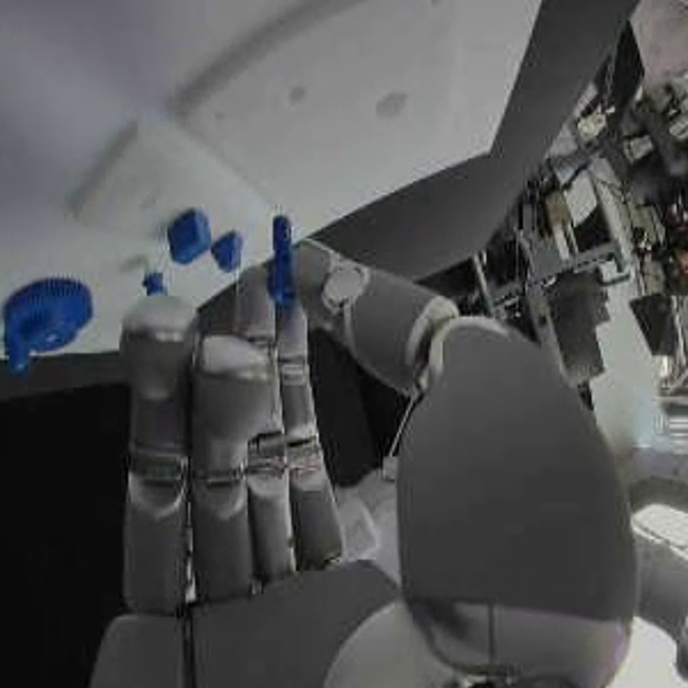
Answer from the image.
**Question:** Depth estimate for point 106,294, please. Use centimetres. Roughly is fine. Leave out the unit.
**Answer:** 19

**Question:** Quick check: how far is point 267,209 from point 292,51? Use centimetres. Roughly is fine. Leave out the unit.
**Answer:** 11

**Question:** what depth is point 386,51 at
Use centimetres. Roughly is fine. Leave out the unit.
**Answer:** 11

